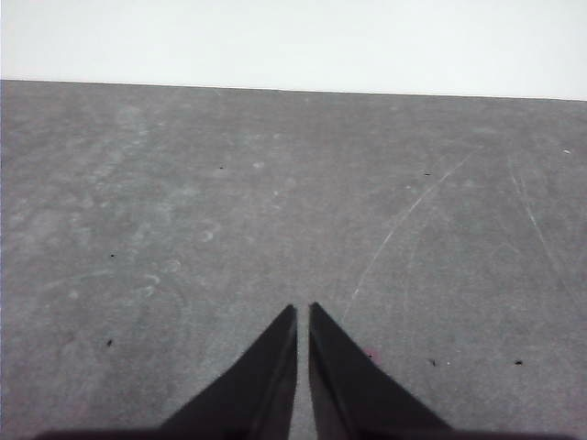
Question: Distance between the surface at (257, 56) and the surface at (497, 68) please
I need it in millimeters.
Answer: 385 millimeters

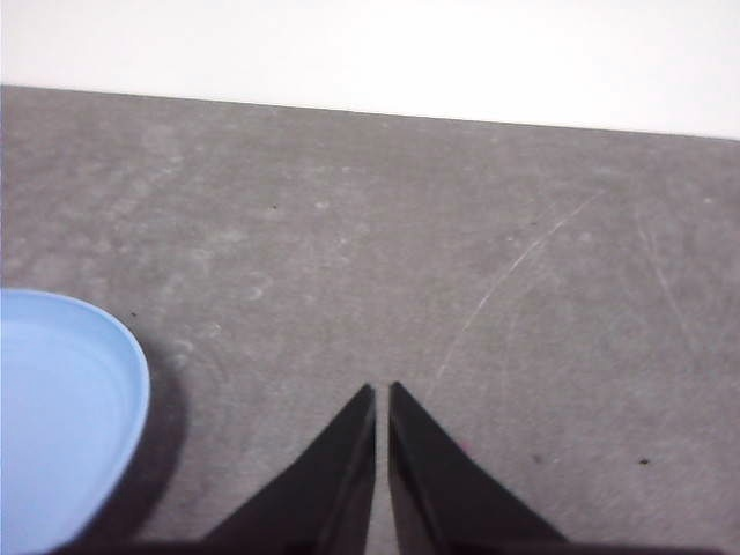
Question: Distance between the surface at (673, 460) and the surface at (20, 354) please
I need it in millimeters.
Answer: 340 millimeters

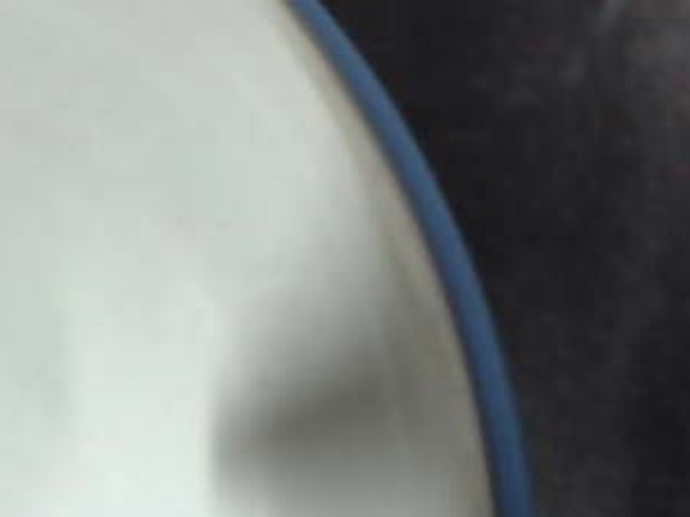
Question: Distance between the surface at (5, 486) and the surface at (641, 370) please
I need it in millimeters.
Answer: 105 millimeters

